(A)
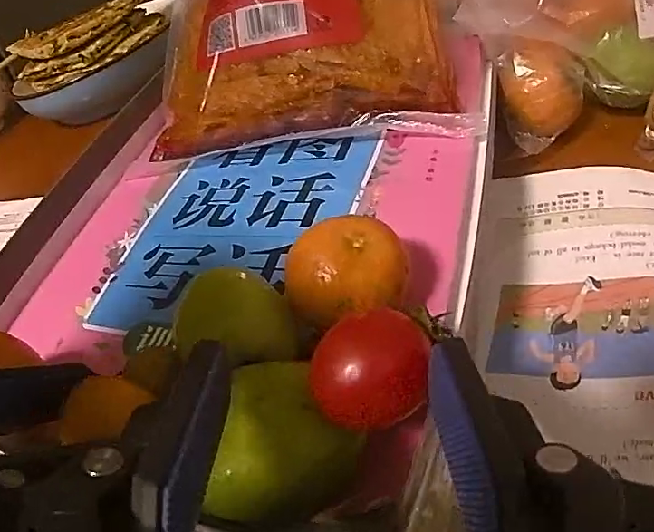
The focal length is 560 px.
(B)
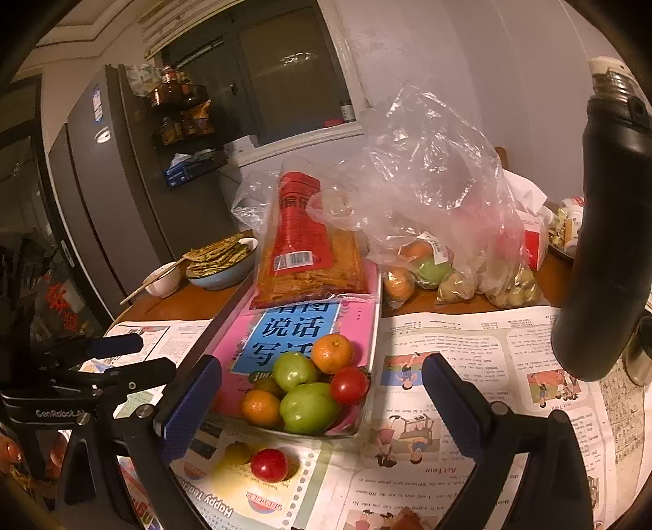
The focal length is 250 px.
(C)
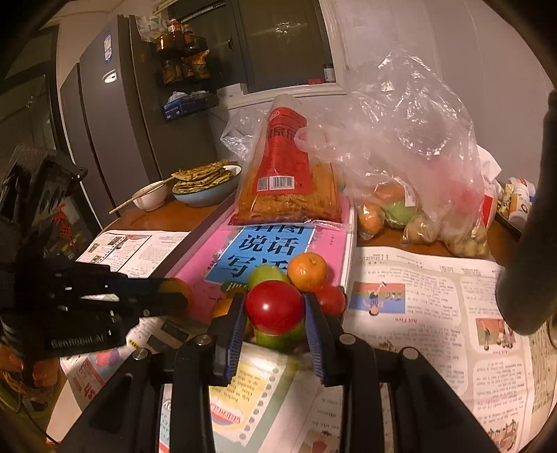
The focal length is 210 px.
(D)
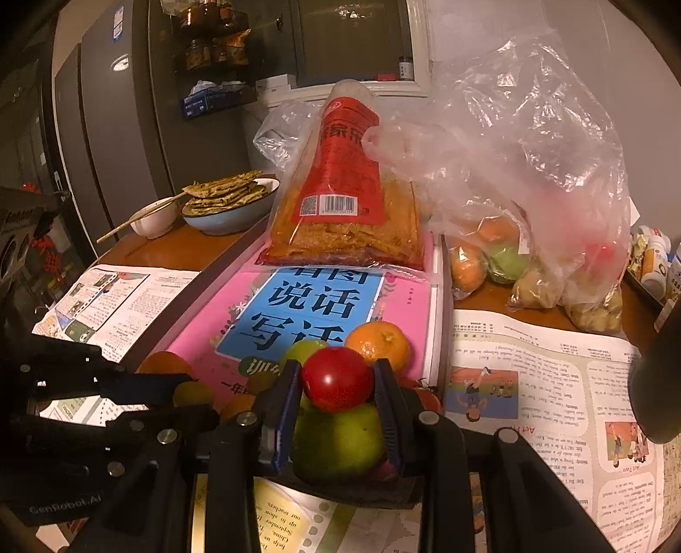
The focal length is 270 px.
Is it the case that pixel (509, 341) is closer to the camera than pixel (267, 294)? yes
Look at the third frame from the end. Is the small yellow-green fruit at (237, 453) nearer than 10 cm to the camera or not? no
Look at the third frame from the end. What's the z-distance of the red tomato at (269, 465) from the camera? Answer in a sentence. That's 16 cm.
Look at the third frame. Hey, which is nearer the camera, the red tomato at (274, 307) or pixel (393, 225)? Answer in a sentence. It's the red tomato at (274, 307).
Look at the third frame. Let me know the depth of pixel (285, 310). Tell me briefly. Depth: 11 cm.
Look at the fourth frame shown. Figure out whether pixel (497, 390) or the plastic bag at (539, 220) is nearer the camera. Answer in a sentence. Pixel (497, 390) is nearer the lens.
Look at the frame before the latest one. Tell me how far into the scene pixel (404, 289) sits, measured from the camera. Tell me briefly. Close to 20 cm.
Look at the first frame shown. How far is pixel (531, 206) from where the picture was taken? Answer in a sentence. Its depth is about 23 cm.
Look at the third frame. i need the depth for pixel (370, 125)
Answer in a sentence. The depth is 23 cm.
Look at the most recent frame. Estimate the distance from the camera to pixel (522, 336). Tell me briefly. Maybe 19 cm.
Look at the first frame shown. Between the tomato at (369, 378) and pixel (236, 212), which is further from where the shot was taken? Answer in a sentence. Pixel (236, 212) is the more distant one.
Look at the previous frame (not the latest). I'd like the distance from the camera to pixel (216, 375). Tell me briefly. Somewhere near 7 cm.
